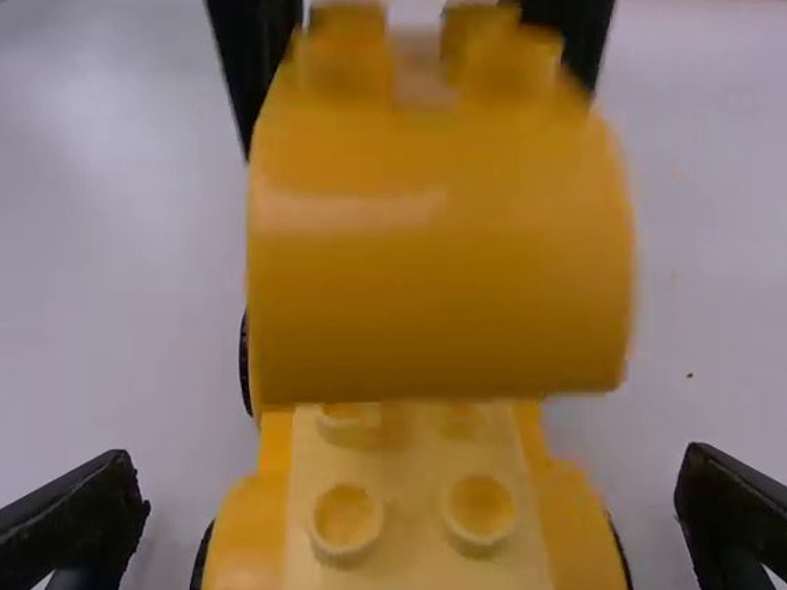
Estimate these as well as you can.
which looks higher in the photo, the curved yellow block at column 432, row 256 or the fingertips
The curved yellow block at column 432, row 256

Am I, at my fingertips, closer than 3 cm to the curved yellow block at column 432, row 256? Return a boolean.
False

